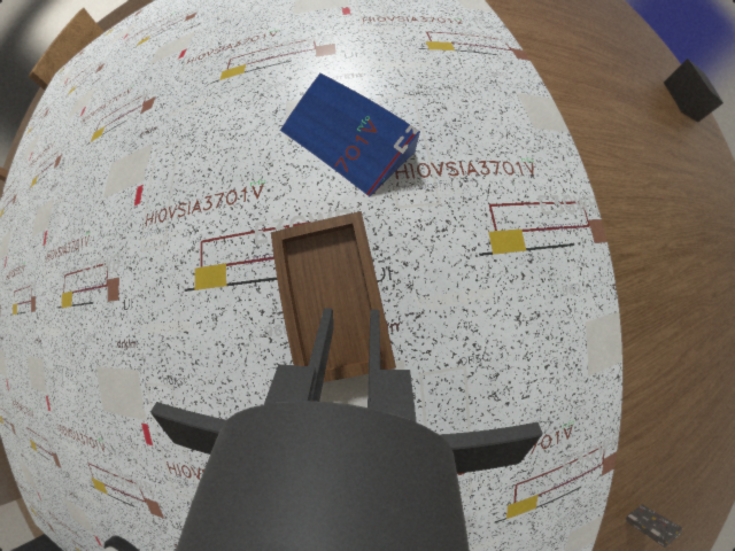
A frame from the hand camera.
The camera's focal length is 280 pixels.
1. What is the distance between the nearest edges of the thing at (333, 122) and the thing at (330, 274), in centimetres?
1.7 centimetres
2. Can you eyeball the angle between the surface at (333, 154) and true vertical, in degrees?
63°
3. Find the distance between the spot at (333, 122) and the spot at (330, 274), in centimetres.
11.4 centimetres
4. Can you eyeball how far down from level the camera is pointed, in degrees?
81°
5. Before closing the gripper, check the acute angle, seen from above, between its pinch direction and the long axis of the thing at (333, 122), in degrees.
40°
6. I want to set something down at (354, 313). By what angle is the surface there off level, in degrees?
0°
